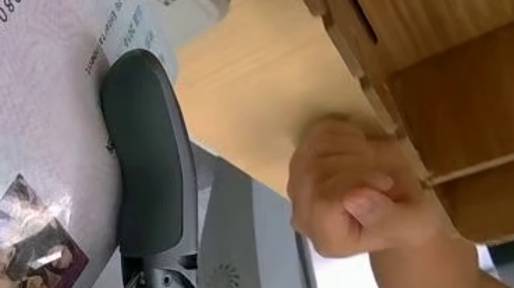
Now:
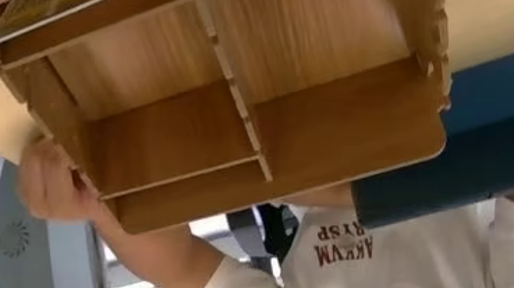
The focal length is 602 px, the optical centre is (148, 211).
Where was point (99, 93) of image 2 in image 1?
[416, 19]
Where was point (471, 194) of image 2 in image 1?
out of view
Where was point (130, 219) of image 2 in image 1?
[472, 218]
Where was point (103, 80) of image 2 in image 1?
out of view
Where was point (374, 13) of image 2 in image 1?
out of view
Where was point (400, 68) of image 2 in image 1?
out of view
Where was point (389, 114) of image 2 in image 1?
out of view
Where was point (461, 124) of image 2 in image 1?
out of view
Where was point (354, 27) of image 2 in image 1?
out of view
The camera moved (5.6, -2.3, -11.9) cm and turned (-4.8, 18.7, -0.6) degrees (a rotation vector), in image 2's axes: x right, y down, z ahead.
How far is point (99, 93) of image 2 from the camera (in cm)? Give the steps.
Same point in image 1: (416, 19)
Lens distortion: small
Corrected for the turn = (416, 19) rotated by (4.8, -18.7, 0.6) degrees = (210, -18)
Parallax in x = 210 − 99 = 111 px
Pixels from centre = 210 − 148 = 62 px
Depth = (focal length × move right − pixels from centre × move ahead) ÷ parallax = (602 × 5.6 − 62 × (-11.9)) ÷ 111 = (3371.2 − (-737.8)) ÷ 111 = 4109 ÷ 111 = 37.0 cm
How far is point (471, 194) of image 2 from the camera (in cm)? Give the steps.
Same point in image 1: out of view, so can't triangulate
Depth by eye ≈ 48.7 cm
